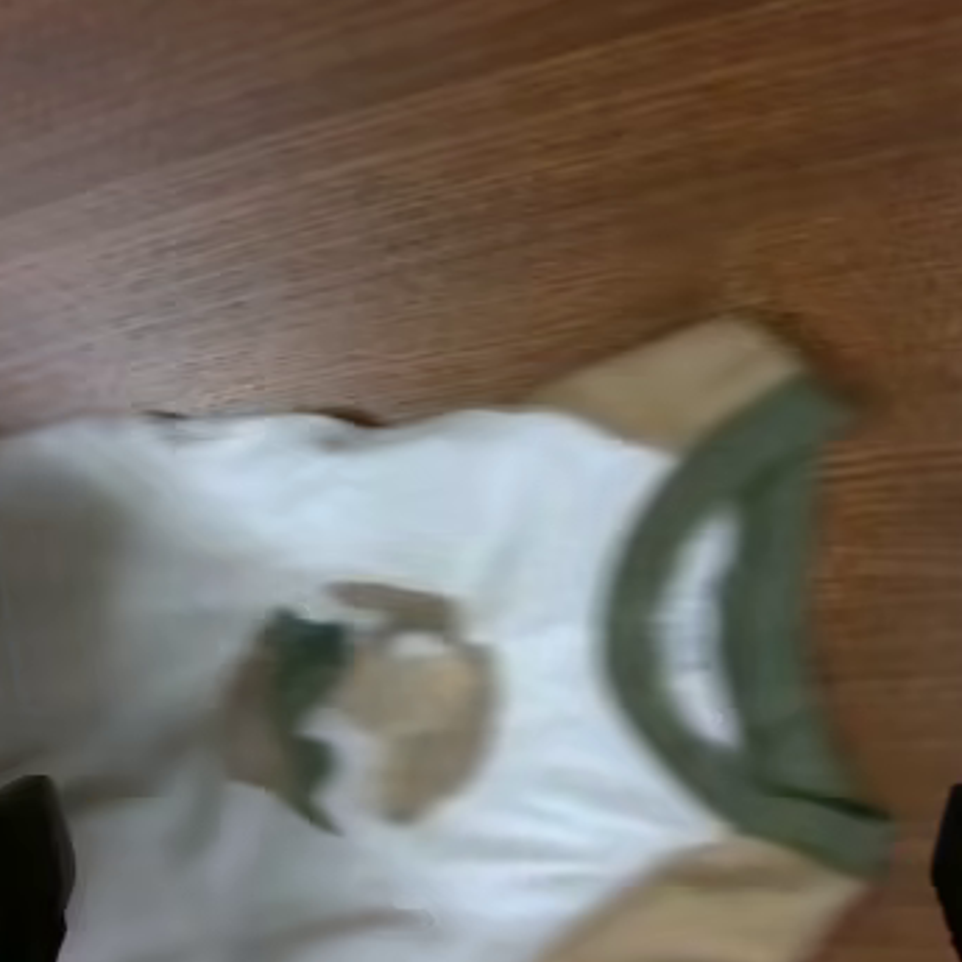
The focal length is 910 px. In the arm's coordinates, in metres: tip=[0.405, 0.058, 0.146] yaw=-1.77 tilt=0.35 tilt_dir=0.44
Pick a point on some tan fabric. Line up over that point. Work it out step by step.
Tan fabric: at (659, 394)
Where the gripper would land: (649, 539)
Gap right in the picture ~ 0.001 m
Gap up in the picture ~ 0.039 m
Picture right, in the arm's axes = (cos(yaw), sin(yaw)) = (cos(-1.77), sin(-1.77)) = (-0.198, -0.980)
Picture up, in the arm's axes = (-sin(yaw), cos(yaw)) = (0.980, -0.198)
Move = gap right * picture right + gap up * picture up = 0.001 * (-0.198, -0.980) + 0.039 * (0.980, -0.198) = (0.038, -0.009) m
Target = tip + move = (0.405, 0.058) + (0.038, -0.009) = (0.443, 0.049) m
Distance to move = sqrt(0.038**2 + (-0.009)**2) = 0.039 m
Already lined up (within 0.02 m)? 0.039 >= 0.02, so no
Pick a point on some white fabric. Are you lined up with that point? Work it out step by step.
White fabric: at (71, 564)
Where the gripper would land: (649, 539)
Gap right in the picture ~ -0.188 m
Gap up in the picture ~ -0.019 m
Picture right, in the arm's axes = (cos(yaw), sin(yaw)) = (cos(-1.77), sin(-1.77)) = (-0.198, -0.980)
Picture up, in the arm's axes = (-sin(yaw), cos(yaw)) = (0.980, -0.198)
Move = gap right * picture right + gap up * picture up = -0.188 * (-0.198, -0.980) + (-0.019) * (0.980, -0.198) = (0.019, 0.188) m
Target = tip + move = (0.405, 0.058) + (0.019, 0.188) = (0.424, 0.246) m
Distance to move = sqrt(0.019**2 + 0.188**2) = 0.189 m
Lined up (within 0.02 m)? 0.189 >= 0.02, so no
